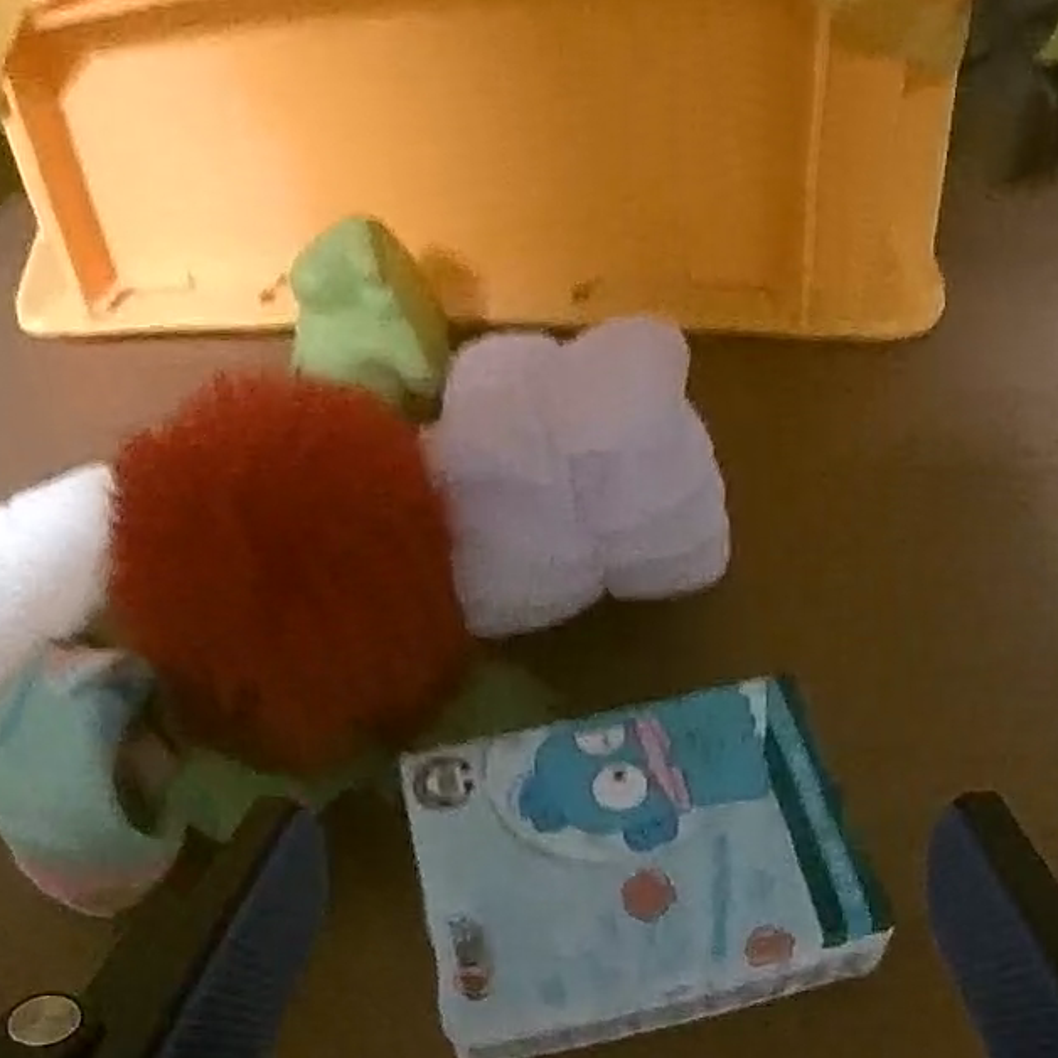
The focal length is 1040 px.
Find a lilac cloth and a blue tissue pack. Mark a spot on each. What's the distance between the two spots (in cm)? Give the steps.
Lilac cloth: pixel (585, 492), depth ≈ 18.5 cm
Blue tissue pack: pixel (644, 871), depth ≈ 15.3 cm
Offset across the image ≈ 6.0 cm
Depth offset = 18.5 − 15.3 = 3.2 cm
Straight-line distance = √(offset across the image² + depth offset²) = √(6.0² + 3.2²) = 6.8 cm
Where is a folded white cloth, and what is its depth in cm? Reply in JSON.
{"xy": [4, 593], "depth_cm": 22.7}
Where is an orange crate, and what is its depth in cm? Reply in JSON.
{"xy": [475, 80], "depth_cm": 23.8}
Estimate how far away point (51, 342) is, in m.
0.309
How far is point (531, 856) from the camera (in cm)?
15.6
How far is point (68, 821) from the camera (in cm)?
15.0
